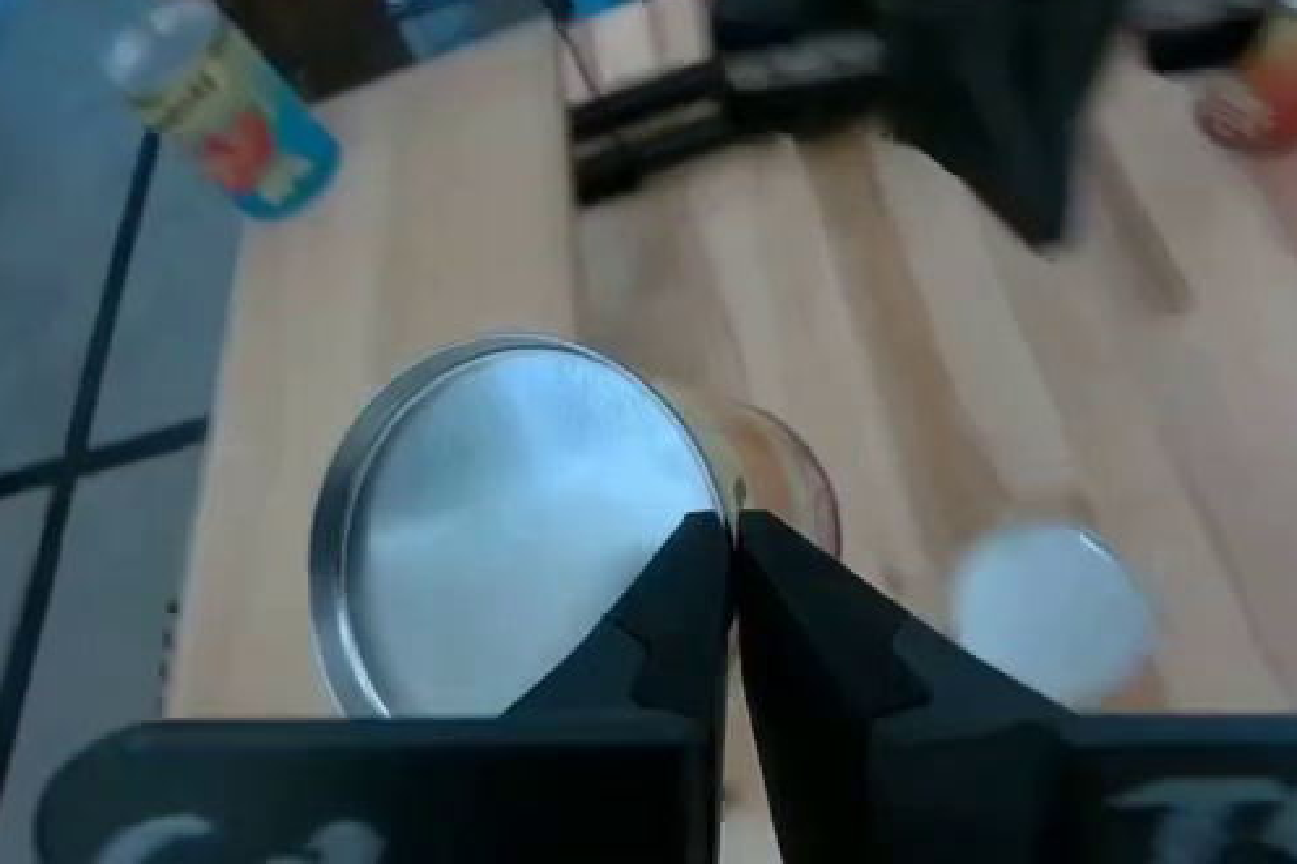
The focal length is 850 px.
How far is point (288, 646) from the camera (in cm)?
33.5
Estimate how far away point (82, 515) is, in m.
1.782
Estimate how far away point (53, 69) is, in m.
2.722
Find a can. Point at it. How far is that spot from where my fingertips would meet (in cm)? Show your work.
Where the fingertips would meet: at (728, 551), depth ≈ 11.0 cm
Can: at (191, 77), depth ≈ 38.3 cm
Ahead = object depth - fingertip depth = 38.3 - 11.0 = 27.3 cm
Right of the fingertips ≈ -21.9 cm
Down from the fingertips ≈ -16.8 cm
Total distance = sqrt(ahead^2 + right^2 + down^2) = sqrt(27.3^2 + (-21.9)^2 + (-16.8)^2) = 38.8 cm
